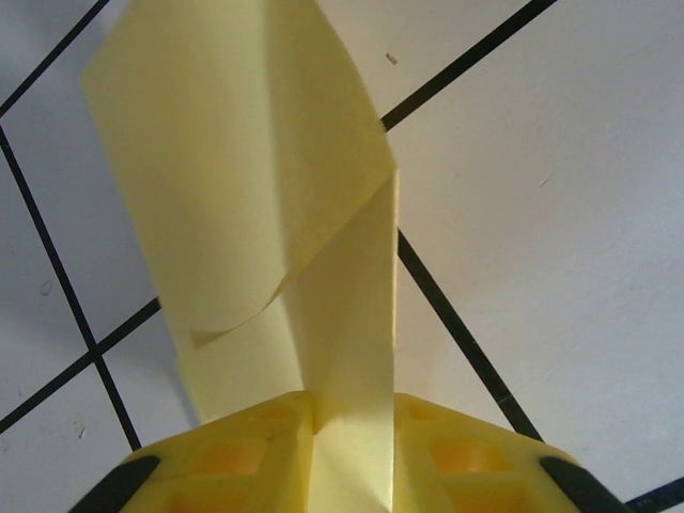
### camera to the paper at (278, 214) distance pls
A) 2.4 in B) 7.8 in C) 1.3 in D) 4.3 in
D) 4.3 in

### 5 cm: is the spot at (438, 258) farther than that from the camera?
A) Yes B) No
A) Yes

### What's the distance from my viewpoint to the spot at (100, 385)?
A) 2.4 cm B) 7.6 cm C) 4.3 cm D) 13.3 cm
D) 13.3 cm

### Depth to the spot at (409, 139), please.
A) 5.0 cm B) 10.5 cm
B) 10.5 cm

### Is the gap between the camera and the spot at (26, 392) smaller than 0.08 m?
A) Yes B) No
B) No

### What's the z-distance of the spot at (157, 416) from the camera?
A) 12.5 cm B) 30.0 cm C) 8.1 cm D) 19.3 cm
A) 12.5 cm

